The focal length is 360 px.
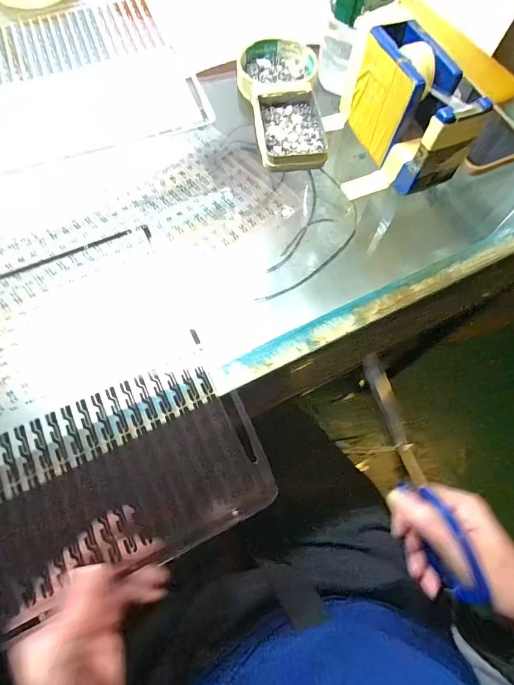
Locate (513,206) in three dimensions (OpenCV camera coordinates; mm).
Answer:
(333, -177, 466)

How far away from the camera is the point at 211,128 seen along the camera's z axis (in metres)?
0.351

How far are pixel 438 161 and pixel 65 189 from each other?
1.043ft

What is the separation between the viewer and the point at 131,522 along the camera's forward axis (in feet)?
0.747

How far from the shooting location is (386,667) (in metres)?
0.306

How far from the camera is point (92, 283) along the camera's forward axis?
28.3 centimetres

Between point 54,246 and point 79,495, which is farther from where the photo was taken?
point 54,246

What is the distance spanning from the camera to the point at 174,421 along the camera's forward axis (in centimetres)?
24.5

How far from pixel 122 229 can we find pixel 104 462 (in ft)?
0.619

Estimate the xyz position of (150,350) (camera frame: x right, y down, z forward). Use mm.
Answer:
(-78, 6, 262)

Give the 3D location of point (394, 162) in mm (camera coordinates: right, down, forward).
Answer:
(121, -159, 316)

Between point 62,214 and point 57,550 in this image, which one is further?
point 62,214

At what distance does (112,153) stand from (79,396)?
0.236 meters

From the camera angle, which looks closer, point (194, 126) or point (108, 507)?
point (108, 507)

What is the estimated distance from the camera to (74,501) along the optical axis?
0.226 meters

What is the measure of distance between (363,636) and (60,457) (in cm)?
30.4

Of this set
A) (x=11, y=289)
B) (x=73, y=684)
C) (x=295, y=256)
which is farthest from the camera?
(x=295, y=256)

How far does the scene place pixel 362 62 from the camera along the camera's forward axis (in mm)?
310

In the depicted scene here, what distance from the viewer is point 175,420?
0.245 m

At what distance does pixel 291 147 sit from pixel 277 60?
12.9cm

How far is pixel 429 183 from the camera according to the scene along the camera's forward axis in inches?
12.33

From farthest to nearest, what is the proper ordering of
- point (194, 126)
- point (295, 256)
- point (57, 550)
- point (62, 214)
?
1. point (295, 256)
2. point (194, 126)
3. point (62, 214)
4. point (57, 550)

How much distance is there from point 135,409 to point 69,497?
0.216ft
